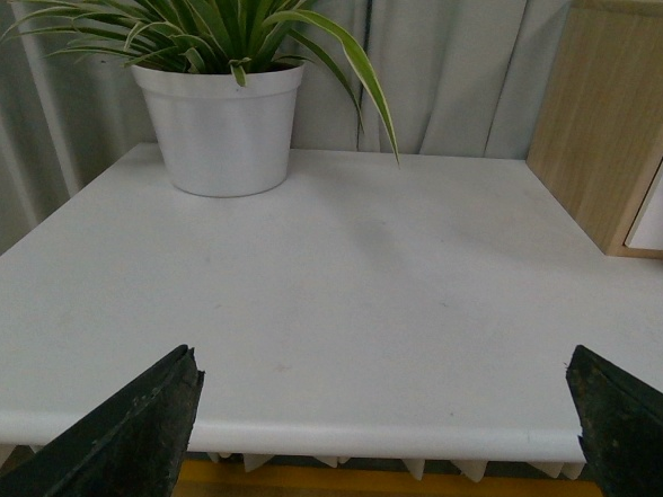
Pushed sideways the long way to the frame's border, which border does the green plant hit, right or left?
right
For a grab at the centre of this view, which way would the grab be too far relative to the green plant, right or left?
right
